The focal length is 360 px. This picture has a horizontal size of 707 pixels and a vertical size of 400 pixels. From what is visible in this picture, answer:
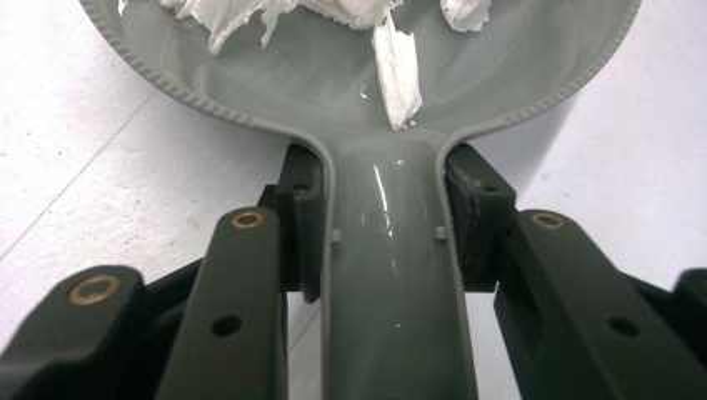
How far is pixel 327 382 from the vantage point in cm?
7.6

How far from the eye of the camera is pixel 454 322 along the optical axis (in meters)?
0.08

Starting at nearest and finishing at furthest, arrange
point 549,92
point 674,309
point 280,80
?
point 674,309, point 549,92, point 280,80

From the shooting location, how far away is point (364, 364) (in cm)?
7.7

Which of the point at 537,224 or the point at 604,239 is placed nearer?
the point at 537,224

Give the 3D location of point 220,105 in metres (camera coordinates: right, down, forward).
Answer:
(-0.035, -0.025, 0.094)

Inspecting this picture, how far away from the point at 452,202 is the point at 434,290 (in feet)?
0.07

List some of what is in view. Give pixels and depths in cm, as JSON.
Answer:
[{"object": "grey dustpan", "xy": [392, 242], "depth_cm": 8.9}]

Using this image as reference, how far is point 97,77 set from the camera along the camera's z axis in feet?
0.42

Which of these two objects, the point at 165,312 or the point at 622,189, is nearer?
the point at 165,312

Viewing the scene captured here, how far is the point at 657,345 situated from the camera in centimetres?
4.9

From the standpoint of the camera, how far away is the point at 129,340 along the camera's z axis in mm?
55

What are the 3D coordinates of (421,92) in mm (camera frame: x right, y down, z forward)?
(23, -37, 123)

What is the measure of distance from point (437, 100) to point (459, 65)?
1.6 centimetres

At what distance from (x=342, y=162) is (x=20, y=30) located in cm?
12.8

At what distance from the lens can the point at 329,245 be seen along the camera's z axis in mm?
86

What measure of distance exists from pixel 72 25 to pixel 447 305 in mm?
158

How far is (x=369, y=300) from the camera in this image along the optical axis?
3.26 inches
